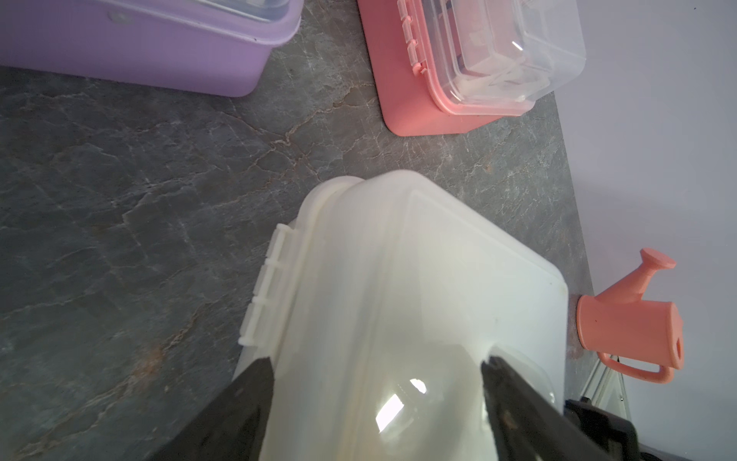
The purple toolbox at 139,52 - right of the hand or not? Answer yes or no.
No

how far left or right do the fingers have to go to be in line with the lid at 398,279
In centimetres, please. A rough figure will do.
1 right

Tell me whether the pink toolbox at 459,80 is left or right of the end effector.
right

What depth would a depth sensor at the camera report for the pink toolbox at 459,80 (centimetres)? A rough figure will do. Digits only.
19

